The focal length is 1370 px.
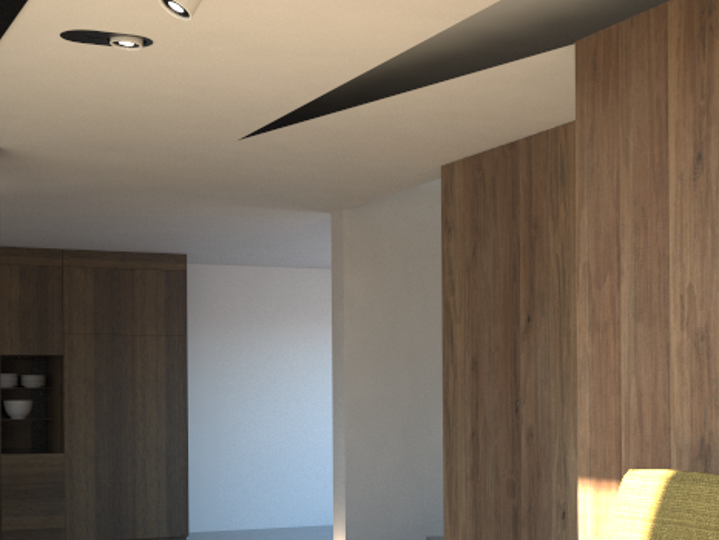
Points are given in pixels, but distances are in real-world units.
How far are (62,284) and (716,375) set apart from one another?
897cm

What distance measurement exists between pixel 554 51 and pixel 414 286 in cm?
472

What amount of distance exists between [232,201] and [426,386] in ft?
6.41

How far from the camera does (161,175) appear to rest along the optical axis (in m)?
8.45

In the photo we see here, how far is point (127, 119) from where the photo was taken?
680 cm

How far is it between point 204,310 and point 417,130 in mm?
7197

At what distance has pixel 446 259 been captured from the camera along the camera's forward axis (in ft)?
26.2

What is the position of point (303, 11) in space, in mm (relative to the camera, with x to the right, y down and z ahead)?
(-194, -901, 4927)

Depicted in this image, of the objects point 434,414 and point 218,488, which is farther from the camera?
point 218,488

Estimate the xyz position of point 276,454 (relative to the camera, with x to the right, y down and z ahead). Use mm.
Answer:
(-851, 1903, 14073)

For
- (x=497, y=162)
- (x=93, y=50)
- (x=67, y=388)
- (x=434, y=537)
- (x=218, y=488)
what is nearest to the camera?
(x=93, y=50)

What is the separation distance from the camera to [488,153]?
7581mm

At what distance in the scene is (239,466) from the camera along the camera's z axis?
45.6ft

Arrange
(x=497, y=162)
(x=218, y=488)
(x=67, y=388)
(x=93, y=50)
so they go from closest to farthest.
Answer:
1. (x=93, y=50)
2. (x=497, y=162)
3. (x=67, y=388)
4. (x=218, y=488)

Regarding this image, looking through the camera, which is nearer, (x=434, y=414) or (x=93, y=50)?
(x=93, y=50)

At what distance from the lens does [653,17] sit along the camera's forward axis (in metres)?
4.83

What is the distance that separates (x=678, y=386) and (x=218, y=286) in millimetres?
9722

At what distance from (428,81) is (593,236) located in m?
2.46

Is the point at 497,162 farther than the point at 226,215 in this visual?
No

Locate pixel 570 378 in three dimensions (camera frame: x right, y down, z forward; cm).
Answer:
(104, 54, 672)

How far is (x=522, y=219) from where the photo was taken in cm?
721

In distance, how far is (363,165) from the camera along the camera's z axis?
8111 mm

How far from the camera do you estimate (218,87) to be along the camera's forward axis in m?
6.10
